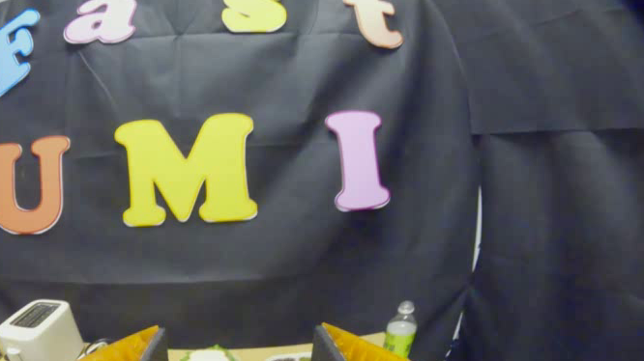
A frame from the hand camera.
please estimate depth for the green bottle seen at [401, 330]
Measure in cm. 54.6 cm
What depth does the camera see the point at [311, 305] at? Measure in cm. 86.2 cm
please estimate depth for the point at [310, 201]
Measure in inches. 34.0 in
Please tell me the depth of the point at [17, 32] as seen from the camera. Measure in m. 0.530 m
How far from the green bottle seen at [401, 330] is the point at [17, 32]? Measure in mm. 1432 mm
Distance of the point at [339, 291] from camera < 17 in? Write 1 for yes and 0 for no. 0
